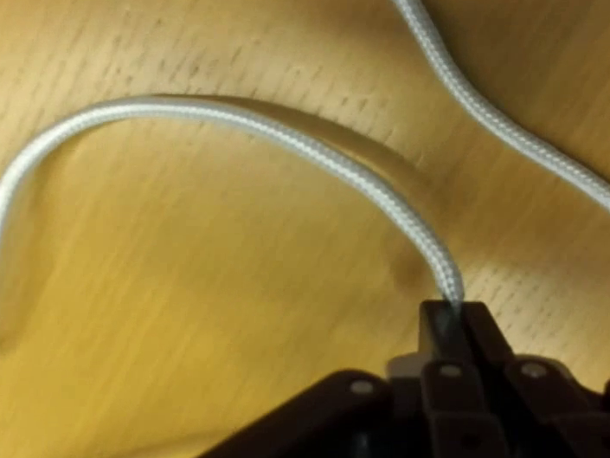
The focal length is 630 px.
point-to-point distance point (23, 9)–point (285, 419) (centimeters):
16
point-to-point distance point (412, 335)–point (441, 220) (centimeters):
4
point-to-point distance point (472, 105)–point (34, 256) (centimeters):
15
farther one between point (285, 419) and point (441, 220):
point (441, 220)
